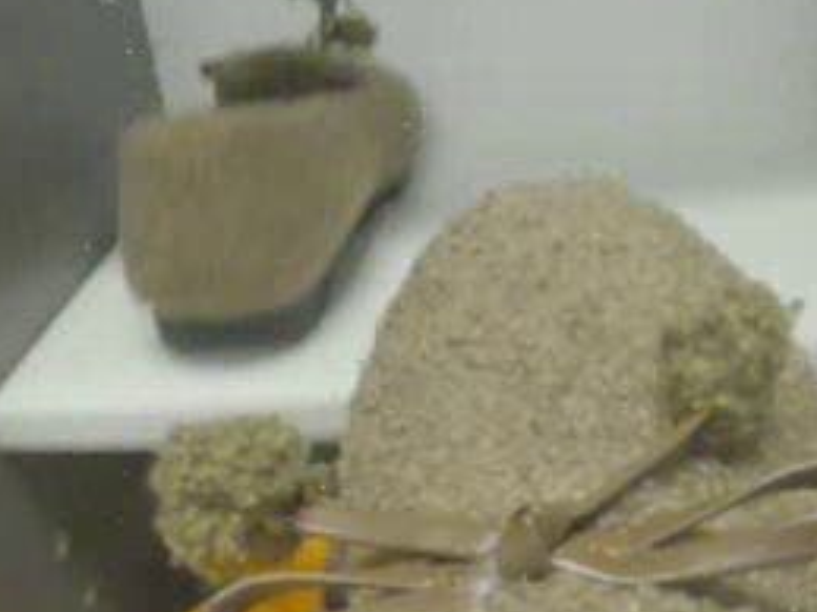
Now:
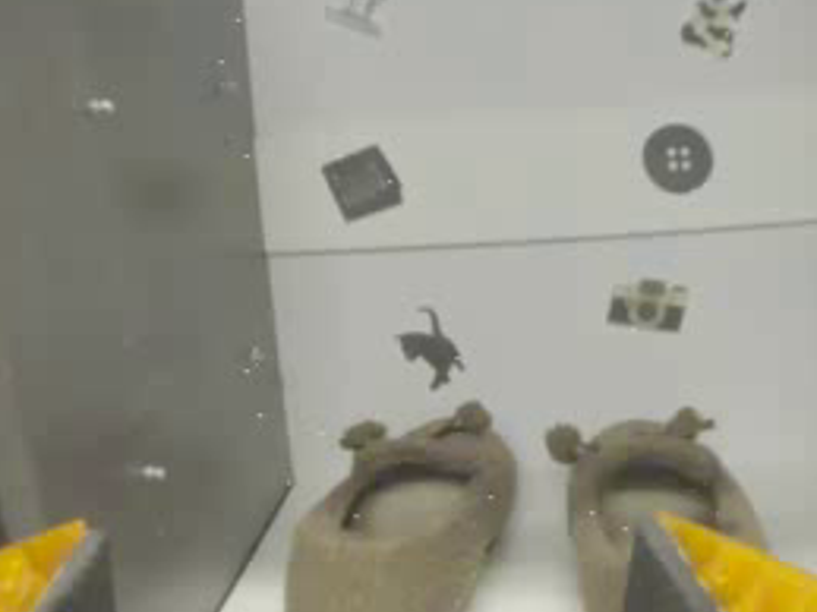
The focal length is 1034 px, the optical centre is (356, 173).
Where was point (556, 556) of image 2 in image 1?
[482, 207]
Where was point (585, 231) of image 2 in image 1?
out of view
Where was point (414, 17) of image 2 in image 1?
out of view
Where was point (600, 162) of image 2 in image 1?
out of view
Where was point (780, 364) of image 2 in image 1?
out of view
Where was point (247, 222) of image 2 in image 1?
out of view
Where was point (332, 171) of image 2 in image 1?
out of view
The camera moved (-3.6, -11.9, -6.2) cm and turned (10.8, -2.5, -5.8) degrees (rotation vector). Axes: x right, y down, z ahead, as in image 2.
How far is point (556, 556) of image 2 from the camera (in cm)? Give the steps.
Match in image 1: (482, 207)
Lens distortion: too large to triangulate
Depth: about 48.4 cm
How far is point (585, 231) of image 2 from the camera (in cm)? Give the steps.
Match in image 1: out of view, so can't triangulate
Depth: about 54.8 cm
